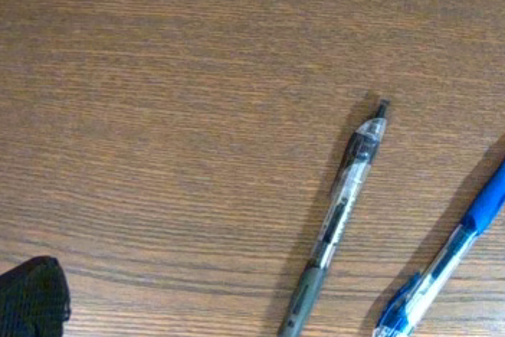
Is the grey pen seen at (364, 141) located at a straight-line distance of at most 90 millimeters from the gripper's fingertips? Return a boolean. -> false
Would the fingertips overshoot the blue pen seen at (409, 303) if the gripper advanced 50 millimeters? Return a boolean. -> false
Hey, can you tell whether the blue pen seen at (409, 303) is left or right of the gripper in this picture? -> right
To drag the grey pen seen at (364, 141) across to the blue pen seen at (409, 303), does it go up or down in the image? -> down
